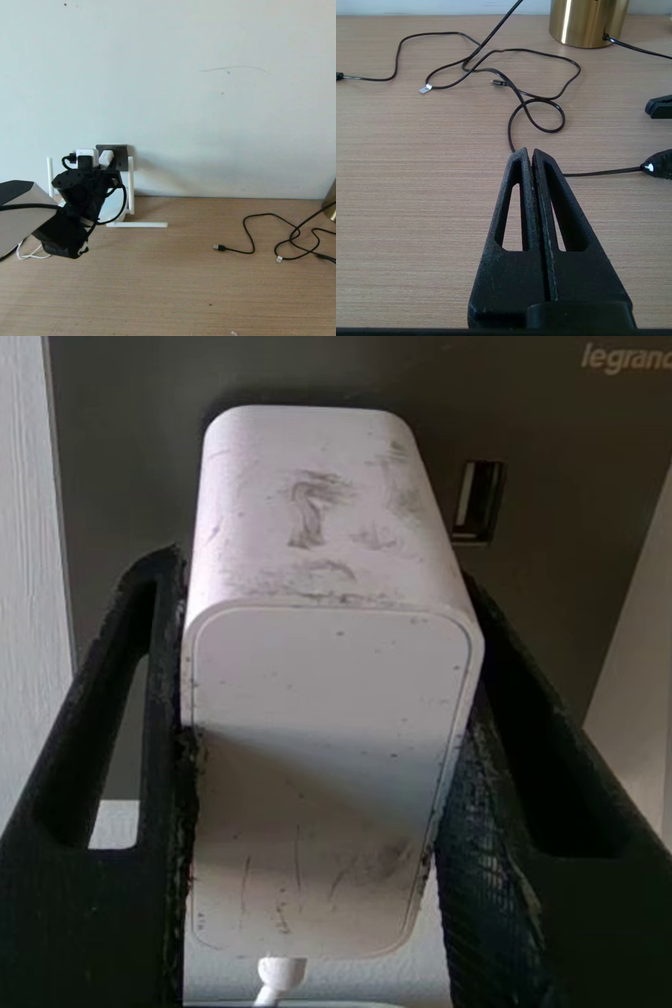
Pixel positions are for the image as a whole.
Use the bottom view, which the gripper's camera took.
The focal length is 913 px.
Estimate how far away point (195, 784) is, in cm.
10.3
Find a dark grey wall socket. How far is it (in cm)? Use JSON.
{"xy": [582, 453], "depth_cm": 13.1}
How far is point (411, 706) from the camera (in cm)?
9.7
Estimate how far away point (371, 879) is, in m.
0.11
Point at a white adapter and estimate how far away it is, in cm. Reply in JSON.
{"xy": [325, 664], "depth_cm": 9.4}
